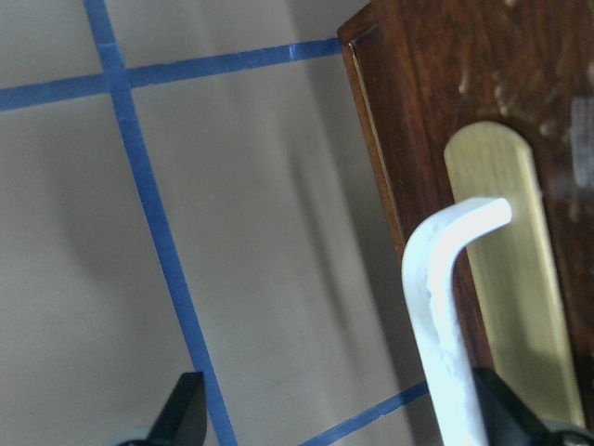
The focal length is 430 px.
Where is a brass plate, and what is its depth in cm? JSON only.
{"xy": [489, 163], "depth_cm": 16.2}
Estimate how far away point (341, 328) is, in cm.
30.0
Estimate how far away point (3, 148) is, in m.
0.217
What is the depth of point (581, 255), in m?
0.148
